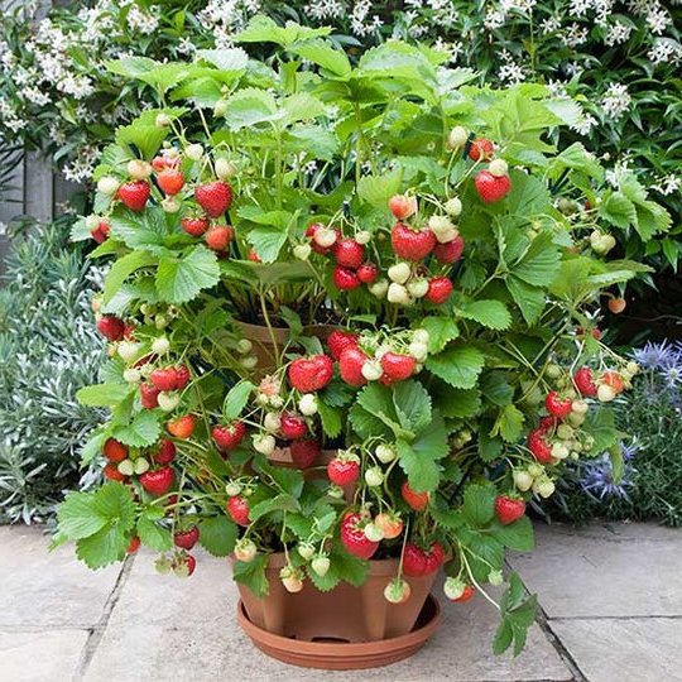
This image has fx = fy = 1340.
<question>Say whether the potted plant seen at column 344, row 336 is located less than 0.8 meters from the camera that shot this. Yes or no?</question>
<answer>no</answer>
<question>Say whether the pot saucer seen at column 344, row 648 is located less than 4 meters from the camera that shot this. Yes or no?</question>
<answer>yes</answer>
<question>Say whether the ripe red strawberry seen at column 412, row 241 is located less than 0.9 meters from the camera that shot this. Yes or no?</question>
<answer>no</answer>
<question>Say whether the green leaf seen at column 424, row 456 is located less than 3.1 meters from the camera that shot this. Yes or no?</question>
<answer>yes</answer>
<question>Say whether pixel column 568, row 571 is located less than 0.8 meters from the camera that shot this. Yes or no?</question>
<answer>no</answer>
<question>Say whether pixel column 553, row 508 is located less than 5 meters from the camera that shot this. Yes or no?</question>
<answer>yes</answer>
